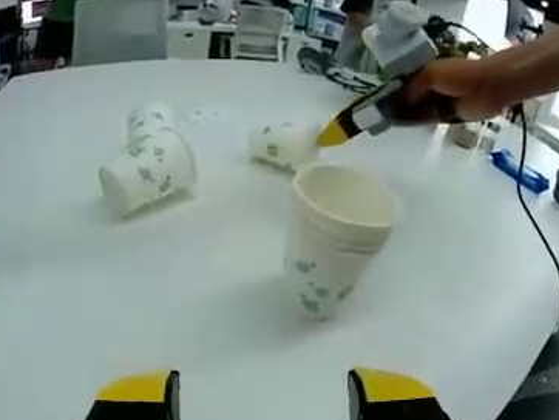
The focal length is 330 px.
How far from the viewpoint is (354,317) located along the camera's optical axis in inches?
10.32

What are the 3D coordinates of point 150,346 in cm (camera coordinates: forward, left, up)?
(20.7, 9.2, -9.8)

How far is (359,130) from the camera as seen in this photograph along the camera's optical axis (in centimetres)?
38.1

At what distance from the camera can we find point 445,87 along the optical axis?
0.988 feet

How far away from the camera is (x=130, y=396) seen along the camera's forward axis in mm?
77

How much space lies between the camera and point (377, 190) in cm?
23.0

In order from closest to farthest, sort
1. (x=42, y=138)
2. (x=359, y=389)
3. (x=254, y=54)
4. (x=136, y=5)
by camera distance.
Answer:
(x=359, y=389) → (x=42, y=138) → (x=136, y=5) → (x=254, y=54)

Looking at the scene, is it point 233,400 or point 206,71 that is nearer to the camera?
point 233,400

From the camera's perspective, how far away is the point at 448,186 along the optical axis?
524 mm

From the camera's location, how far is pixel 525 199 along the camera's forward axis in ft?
1.873

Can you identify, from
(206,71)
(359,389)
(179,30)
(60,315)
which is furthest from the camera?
(179,30)

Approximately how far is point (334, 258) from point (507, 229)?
1.364ft

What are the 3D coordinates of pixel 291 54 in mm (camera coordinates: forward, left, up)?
(2983, -128, 1536)

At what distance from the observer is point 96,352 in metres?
0.190

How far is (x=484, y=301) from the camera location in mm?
299

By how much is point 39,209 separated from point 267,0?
4.643 m

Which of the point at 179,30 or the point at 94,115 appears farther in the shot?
the point at 179,30

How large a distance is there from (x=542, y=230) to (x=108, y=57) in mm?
1646

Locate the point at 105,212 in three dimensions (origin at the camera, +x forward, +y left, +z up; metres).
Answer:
(0.315, 0.185, -0.001)

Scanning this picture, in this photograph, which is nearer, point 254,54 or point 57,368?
point 57,368

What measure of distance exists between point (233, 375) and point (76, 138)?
44.6 centimetres

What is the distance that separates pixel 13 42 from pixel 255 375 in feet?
13.390

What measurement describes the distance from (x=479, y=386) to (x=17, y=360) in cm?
37.0
